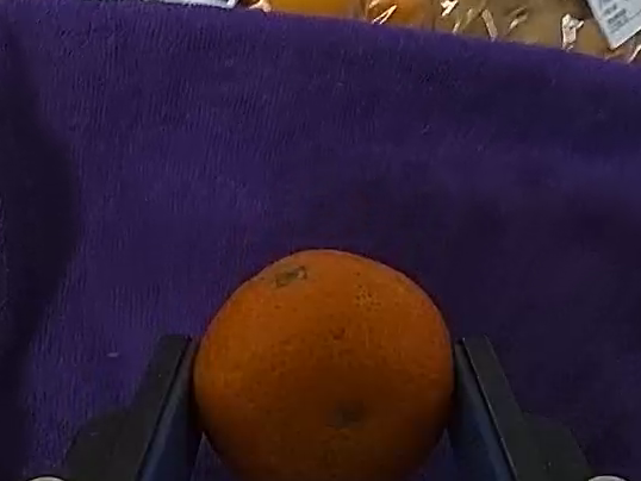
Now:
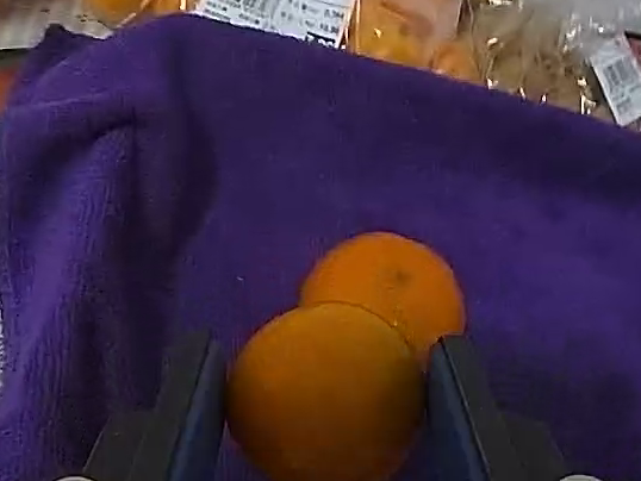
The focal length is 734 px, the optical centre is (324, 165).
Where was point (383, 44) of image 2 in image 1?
out of view
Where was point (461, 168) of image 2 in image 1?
[408, 141]
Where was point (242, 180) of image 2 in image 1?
[115, 206]
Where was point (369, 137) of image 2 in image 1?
[280, 120]
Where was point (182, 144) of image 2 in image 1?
[20, 188]
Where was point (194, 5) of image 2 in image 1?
out of view
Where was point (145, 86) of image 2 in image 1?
out of view
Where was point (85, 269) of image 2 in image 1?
out of view
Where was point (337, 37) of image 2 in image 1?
out of view
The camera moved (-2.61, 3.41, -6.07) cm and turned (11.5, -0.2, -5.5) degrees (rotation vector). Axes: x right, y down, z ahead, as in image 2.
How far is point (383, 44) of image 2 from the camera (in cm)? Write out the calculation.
In image 1: out of view, so can't triangulate
Depth by eye ≈ 27.4 cm
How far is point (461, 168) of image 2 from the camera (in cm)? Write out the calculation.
In image 1: (408, 141)
Lens distortion: small
Corrected for the turn = (408, 141) rotated by (-11.5, 0.2, 5.5) degrees = (407, 298)
Shift in y = 298 - 168 = 130 px
Pixels from centre = 298 - 165 = 133 px
Depth = (focal length × move down - pixels from centre × move ahead) / shift = (734 × 3.41 - 133 × (-6.07)) / 130 = (2502.94 - (-807.31)) / 130 = 3310.25 / 130 = 25.5 cm
